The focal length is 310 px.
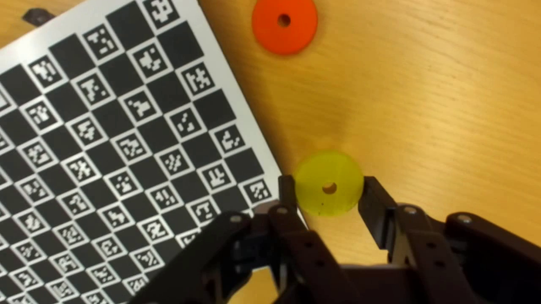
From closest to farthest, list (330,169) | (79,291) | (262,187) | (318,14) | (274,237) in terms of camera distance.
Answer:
(274,237)
(330,169)
(318,14)
(262,187)
(79,291)

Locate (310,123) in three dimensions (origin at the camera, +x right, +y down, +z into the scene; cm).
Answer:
(2.5, -2.0, 19.9)

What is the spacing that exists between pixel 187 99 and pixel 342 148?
102 mm

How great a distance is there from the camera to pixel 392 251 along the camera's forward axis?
12.9 cm

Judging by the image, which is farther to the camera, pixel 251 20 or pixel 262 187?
pixel 262 187

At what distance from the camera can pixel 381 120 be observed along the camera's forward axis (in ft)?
0.64

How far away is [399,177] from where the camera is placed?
0.21 metres

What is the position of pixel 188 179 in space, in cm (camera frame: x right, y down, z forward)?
(-5.5, 1.7, 20.4)

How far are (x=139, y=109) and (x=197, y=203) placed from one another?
0.07 m

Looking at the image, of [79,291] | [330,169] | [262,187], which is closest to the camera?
[330,169]

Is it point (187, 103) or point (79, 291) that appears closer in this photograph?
point (187, 103)

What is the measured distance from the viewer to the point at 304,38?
0.17 meters

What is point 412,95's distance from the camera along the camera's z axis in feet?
0.62

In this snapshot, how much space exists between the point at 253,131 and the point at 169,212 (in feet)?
0.28

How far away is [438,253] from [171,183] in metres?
0.16

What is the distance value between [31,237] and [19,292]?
2.38 inches

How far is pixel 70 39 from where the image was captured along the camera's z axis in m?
0.17

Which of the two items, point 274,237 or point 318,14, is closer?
point 274,237

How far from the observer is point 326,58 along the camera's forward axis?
186mm

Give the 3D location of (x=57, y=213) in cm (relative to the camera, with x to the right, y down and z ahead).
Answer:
(-15.1, 4.2, 21.8)

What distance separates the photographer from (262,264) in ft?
0.40

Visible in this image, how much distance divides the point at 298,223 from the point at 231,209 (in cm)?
10.2

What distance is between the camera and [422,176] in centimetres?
20.5
